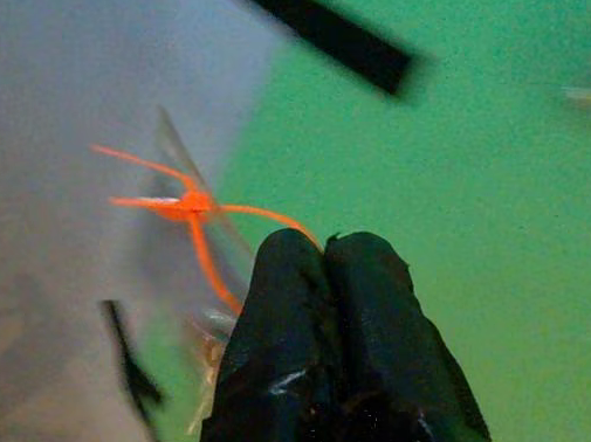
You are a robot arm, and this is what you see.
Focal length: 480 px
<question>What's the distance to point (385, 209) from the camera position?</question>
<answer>20.1 centimeters</answer>
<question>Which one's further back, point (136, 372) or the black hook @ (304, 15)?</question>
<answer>point (136, 372)</answer>
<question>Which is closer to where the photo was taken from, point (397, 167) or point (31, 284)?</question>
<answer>point (397, 167)</answer>
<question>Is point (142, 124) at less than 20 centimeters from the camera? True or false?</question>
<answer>false</answer>
